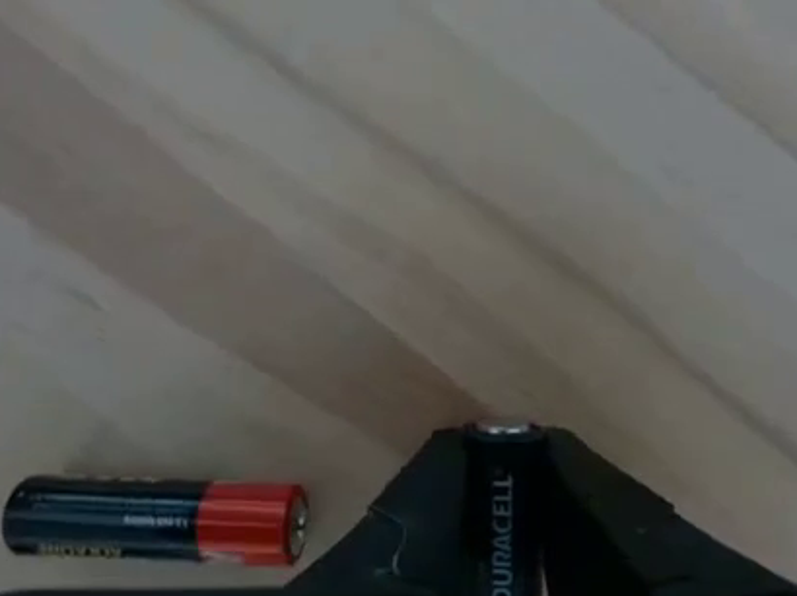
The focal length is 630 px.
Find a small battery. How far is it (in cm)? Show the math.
Position in the image: (74, 515)
Opposite edges: (4, 513), (305, 525)
Size in the image = √((305 - 4)² + (525 - 513)²) = 301 px
Actual size ≈ 5.0 cm
Depth = focal length × actual size / size in the image = 630 × 5.0 / 301 = 10.5 cm
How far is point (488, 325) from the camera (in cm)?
10.5
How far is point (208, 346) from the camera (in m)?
0.11
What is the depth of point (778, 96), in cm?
9.8
